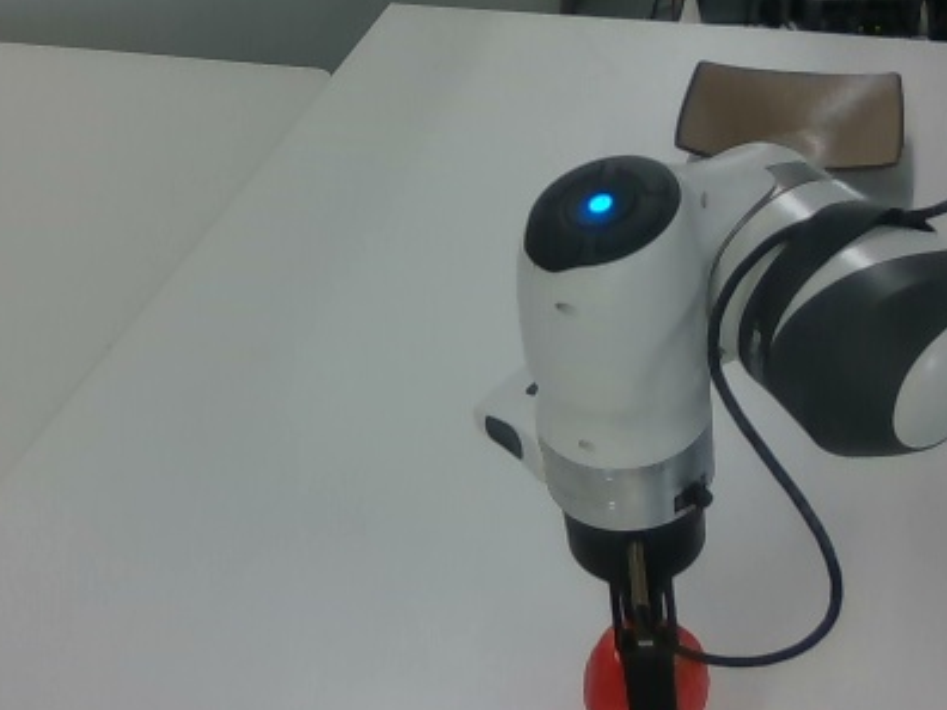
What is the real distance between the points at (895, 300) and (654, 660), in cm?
25.0
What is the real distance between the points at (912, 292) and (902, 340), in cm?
2.1
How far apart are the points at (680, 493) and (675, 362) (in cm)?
8.9
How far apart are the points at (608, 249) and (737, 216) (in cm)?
8.0
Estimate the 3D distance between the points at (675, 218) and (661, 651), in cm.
25.2
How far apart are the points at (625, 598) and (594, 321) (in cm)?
20.6
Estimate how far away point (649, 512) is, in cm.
72.6
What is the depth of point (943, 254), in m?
0.622
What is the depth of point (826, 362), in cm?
62.0
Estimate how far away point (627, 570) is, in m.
0.769
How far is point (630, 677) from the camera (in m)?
0.780
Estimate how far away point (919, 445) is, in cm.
63.3
